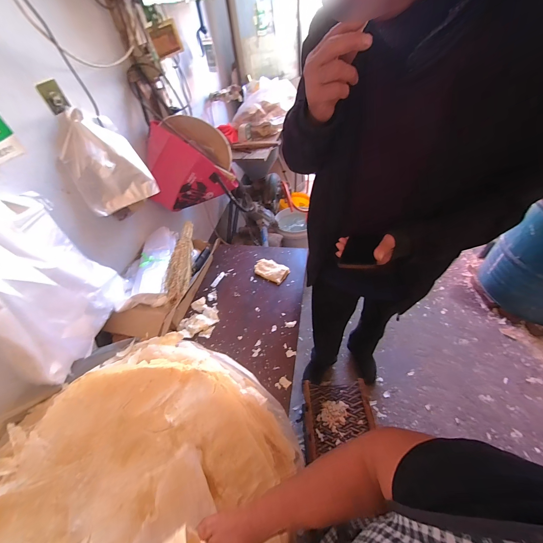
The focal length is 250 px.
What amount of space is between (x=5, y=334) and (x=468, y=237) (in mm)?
1012

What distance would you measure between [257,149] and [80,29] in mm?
769

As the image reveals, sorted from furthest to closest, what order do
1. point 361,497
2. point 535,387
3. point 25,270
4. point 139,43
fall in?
1. point 535,387
2. point 139,43
3. point 25,270
4. point 361,497

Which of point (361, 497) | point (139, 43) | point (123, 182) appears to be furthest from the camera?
point (139, 43)

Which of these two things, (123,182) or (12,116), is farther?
(123,182)

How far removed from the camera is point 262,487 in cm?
43.6

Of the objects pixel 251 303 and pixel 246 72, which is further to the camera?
pixel 246 72

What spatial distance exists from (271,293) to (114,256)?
532 millimetres

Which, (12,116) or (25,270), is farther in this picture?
(12,116)

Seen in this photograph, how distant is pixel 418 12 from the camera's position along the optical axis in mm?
386

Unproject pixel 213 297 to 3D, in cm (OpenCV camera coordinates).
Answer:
(-19.6, 9.0, 86.3)

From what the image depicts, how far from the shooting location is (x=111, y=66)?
77.1 centimetres

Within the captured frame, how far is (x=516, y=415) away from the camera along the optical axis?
3.862 ft

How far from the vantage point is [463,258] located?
1.882 m

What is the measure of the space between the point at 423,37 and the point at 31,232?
82.7cm

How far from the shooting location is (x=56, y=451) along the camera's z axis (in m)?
0.514

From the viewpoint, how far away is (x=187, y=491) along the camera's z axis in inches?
17.37

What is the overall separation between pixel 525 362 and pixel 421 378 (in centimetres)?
54.0

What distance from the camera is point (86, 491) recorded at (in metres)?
0.484

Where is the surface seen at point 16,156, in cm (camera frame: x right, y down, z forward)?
(-57.2, -25.8, 57.1)

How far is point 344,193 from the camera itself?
0.627 meters

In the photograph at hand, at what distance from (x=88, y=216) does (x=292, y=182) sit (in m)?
1.823

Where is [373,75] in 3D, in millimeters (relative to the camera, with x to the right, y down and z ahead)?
(182, -349, 451)
